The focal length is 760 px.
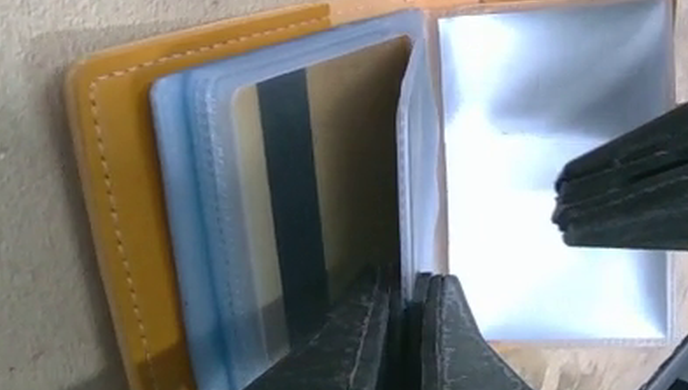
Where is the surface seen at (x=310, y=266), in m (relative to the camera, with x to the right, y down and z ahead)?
(-0.006, 0.014, 0.151)

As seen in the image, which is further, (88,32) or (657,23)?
(657,23)

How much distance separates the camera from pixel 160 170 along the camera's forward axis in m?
0.128

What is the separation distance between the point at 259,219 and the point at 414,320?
0.038m

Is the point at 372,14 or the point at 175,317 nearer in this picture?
the point at 175,317

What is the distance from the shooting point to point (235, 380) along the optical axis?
0.470ft

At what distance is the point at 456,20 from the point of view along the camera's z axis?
0.564ft

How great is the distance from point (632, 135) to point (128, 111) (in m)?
0.093

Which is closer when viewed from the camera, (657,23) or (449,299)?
(449,299)

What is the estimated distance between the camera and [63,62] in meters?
0.123

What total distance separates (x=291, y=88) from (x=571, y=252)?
85 millimetres

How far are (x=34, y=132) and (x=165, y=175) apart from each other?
0.066 ft

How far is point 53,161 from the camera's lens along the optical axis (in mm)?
125

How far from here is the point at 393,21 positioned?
0.158 meters

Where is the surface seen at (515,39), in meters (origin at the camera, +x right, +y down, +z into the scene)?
(0.040, -0.036, 0.170)

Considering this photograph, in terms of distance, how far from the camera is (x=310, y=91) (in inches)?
5.57

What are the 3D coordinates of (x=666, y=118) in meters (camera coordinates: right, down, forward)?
(0.063, -0.015, 0.140)

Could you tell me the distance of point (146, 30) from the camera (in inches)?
5.17

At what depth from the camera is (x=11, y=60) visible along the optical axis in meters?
0.117

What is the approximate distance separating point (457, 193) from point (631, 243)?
4.5cm

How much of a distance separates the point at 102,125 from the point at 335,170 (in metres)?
0.046
